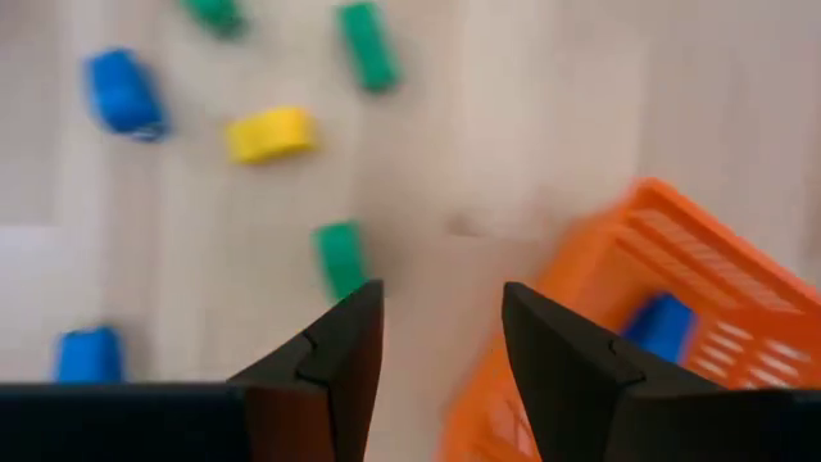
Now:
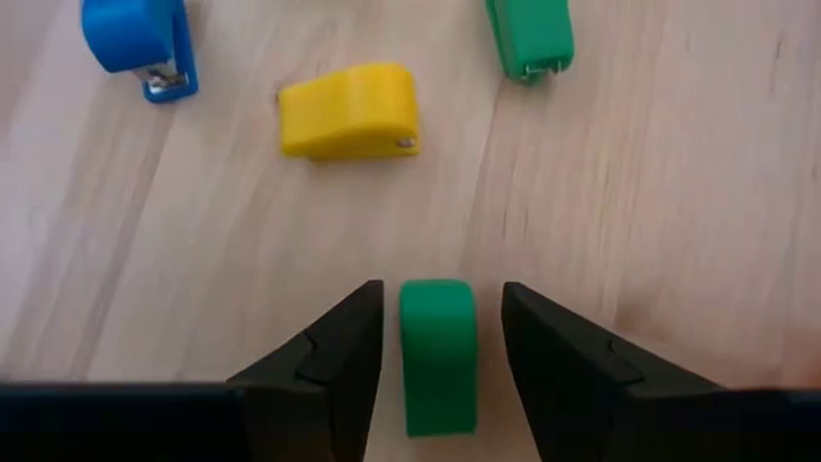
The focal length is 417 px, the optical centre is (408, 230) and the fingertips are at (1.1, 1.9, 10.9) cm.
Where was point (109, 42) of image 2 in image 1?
[118, 117]
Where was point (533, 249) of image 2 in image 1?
[394, 191]
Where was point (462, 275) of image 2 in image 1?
[353, 213]
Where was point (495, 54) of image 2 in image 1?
[355, 71]
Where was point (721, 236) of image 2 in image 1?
[503, 167]
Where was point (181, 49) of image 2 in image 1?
[155, 106]
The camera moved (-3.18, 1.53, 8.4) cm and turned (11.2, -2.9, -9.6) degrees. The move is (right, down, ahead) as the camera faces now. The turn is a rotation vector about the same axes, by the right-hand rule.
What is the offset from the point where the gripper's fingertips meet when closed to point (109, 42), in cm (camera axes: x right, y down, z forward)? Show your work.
Same point in image 1: (118, 117)
Lens distortion: small
With the camera's turn undone = (118, 117) rotated by (-11.2, 2.9, 9.6) degrees = (174, 162)
Shift in y = 162 - 42 = 120 px
Pixels from centre = 162 - 230 = -68 px
Depth = (focal length · move down - pixels from centre · move ahead) / shift = (417 · 1.53 - (-68) · 8.4) / 120 = (638.01 - (-571.2)) / 120 = 1209.21 / 120 = 10.1 cm
Right of the camera = (x - centre x) · depth / focal length = (109 - 408) · 10.1 / 417 = -7.2 cm
Down from the camera = (y - centre y) · depth / focal length = (42 - 230) · 10.1 / 417 = -4.6 cm
Offset = (right, down, depth) - fingertips = (-7.2, -4.6, 10.1) - (1.1, 1.9, 10.9) = (-8.3, -6.5, -0.8) cm
Between the fingers? no
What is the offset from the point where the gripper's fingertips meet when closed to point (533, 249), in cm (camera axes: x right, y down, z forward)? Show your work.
Same point in image 1: (394, 191)
Lens distortion: small
With the camera's turn undone = (394, 191) rotated by (-11.2, 2.9, 9.6) degrees = (415, 272)
Shift in x = 415 - 533 = -118 px
Pixels from centre = 415 - 408 = 7 px
Depth = (focal length · move right - pixels from centre · move ahead) / shift = (417 · (-3.18) - 7 · 8.4) / (-118) = (-1326.06 - 58.8) / (-118) = -1384.86 / (-118) = 11.7 cm
Right of the camera = (x - centre x) · depth / focal length = (533 - 408) · 11.7 / 417 = 3.5 cm
Down from the camera = (y - centre y) · depth / focal length = (249 - 230) · 11.7 / 417 = 0.5 cm
Offset = (right, down, depth) - fingertips = (3.5, 0.5, 11.7) - (1.1, 1.9, 10.9) = (2.4, -1.4, 0.8) cm
Between the fingers? maybe
